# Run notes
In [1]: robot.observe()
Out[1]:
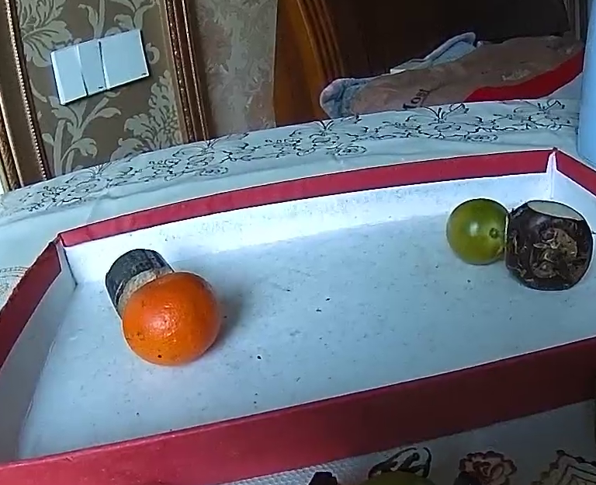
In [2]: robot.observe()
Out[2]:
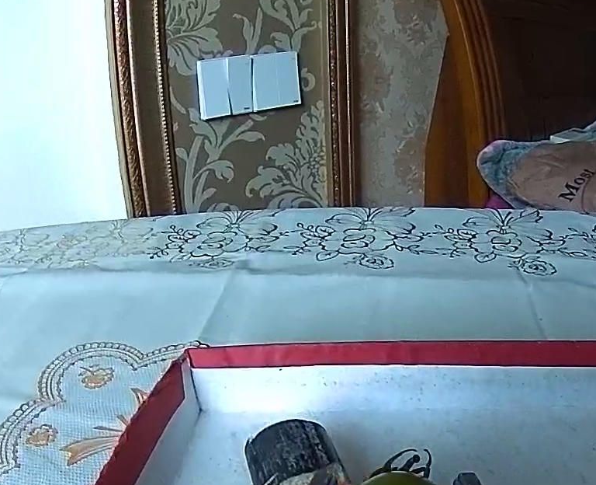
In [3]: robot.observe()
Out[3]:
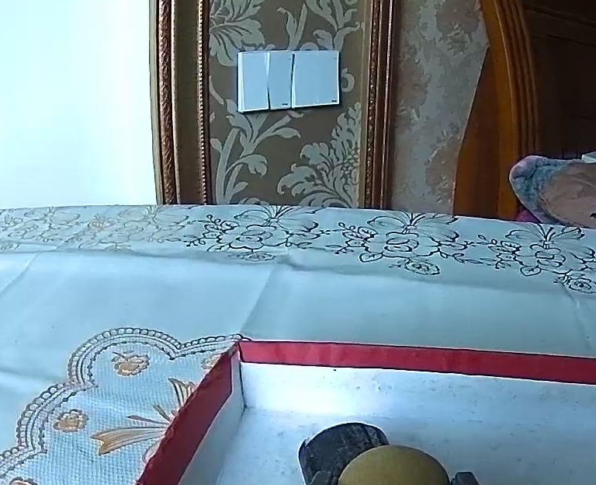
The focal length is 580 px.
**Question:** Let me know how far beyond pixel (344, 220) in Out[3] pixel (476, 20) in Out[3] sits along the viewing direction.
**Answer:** 602 millimetres.

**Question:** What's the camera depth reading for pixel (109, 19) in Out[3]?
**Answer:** 730 millimetres.

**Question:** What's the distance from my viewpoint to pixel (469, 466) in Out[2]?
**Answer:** 221 millimetres.

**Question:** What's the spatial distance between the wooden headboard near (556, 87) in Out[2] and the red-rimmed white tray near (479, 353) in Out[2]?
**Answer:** 1195 millimetres.

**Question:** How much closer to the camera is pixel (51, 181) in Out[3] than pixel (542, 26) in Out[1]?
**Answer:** 1407 millimetres.

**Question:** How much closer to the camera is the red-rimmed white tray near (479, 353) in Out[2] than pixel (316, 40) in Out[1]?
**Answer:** 921 millimetres.

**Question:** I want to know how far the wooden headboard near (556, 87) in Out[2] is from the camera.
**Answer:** 1245 millimetres.

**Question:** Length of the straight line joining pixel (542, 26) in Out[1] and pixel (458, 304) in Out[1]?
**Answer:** 2337 millimetres.

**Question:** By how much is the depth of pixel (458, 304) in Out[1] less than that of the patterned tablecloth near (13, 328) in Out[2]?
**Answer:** 121 millimetres.

